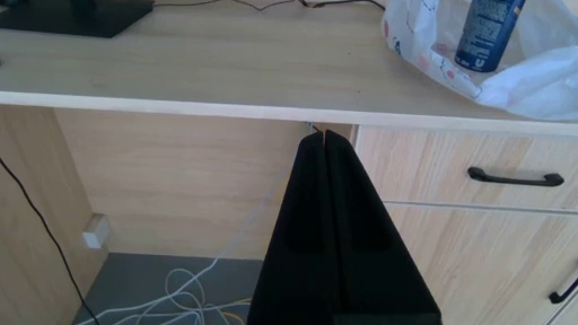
the spot at [539, 321] observed depth (centimetres): 71.2
camera proximity the spot at [488, 261] vs the spot at [140, 212]: spot at [488, 261]
the spot at [75, 72] depth from viewpoint (centimetres): 50.3
